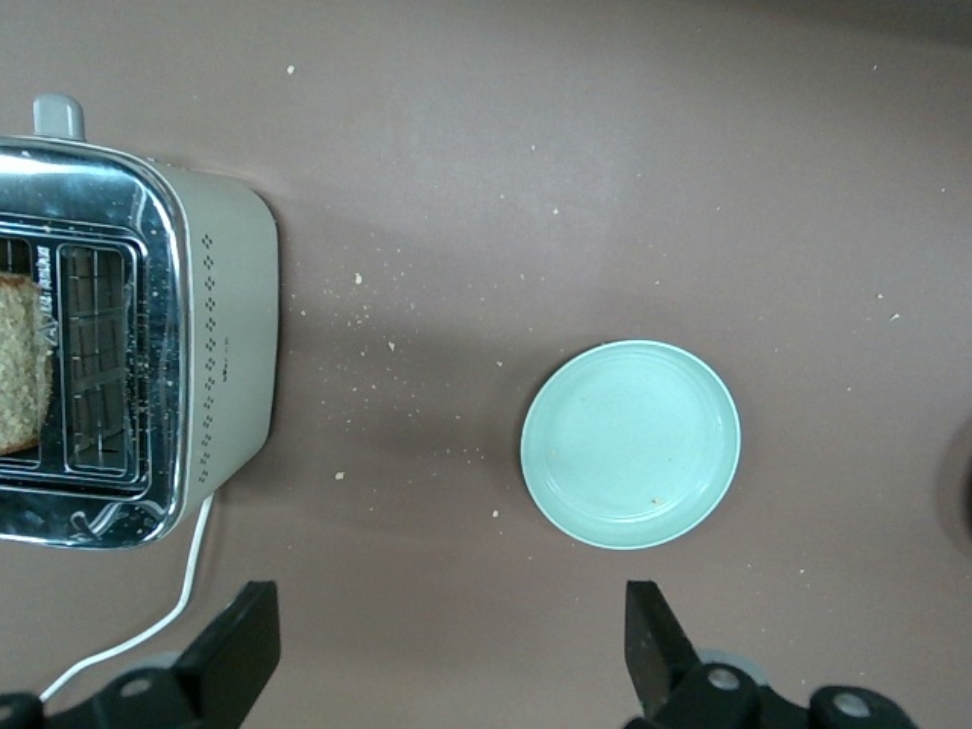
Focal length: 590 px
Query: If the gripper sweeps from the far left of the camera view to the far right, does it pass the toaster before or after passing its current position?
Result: Before
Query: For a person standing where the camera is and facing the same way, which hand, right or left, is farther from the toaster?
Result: Right
